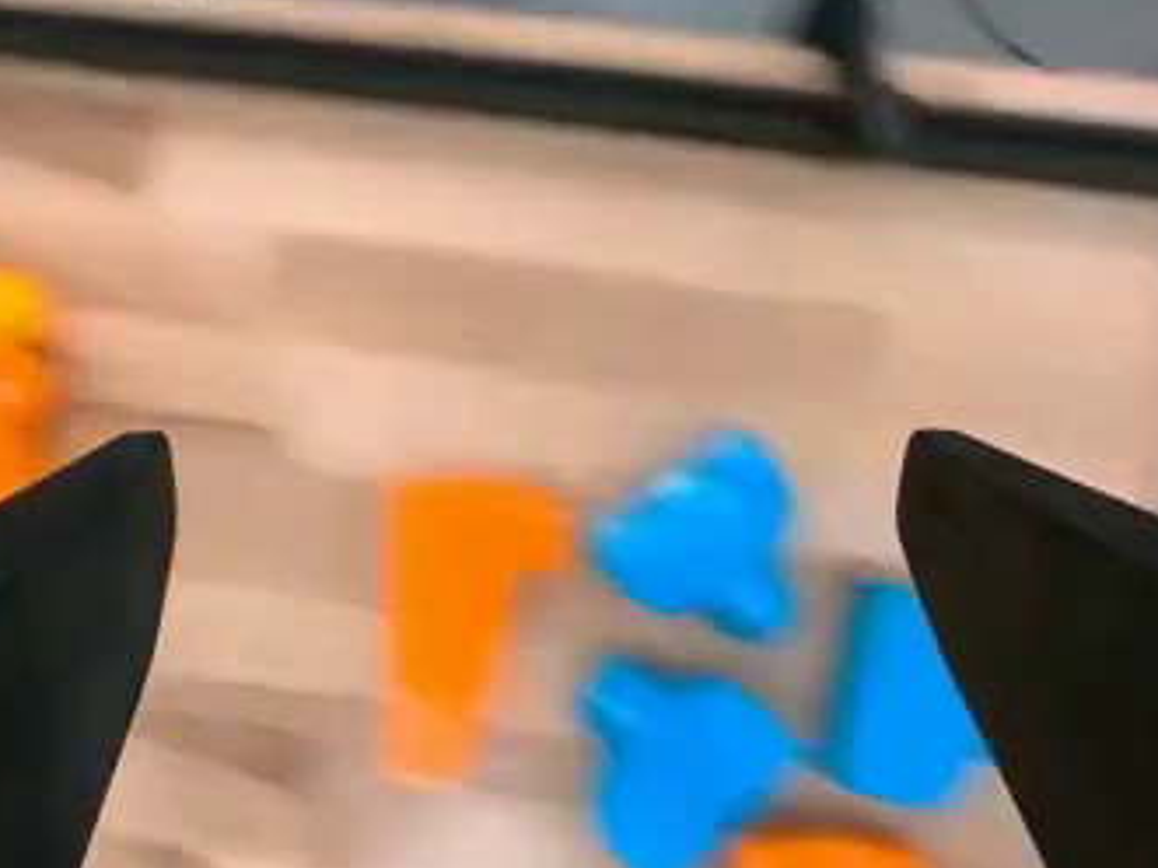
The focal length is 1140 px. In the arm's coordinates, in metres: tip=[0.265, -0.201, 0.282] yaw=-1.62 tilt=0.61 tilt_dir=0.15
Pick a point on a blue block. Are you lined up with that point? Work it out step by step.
Blue block: at (690, 537)
Spot straight below the gripper: (606, 548)
Gap right in the picture ≈ 0.027 m
Gap up in the picture ≈ 0.004 m
Picture right, in the arm's axes = (cos(yaw), sin(yaw)) = (cos(-1.62), sin(-1.62)) = (-0.049, -0.999)
Picture up, in the arm's axes = (-sin(yaw), cos(yaw)) = (0.999, -0.049)
Move = gap right * picture right + gap up * picture up = 0.027 * (-0.049, -0.999) + 0.004 * (0.999, -0.049) = (0.003, -0.027) m
New position = tip + move = (0.265, -0.201) + (0.003, -0.027) = (0.268, -0.228) m
Length of the move = sqrt(0.003^2 + (-0.027)^2) = 0.027 m
Lined up (within 0.02 m)? 0.027 >= 0.02, so no
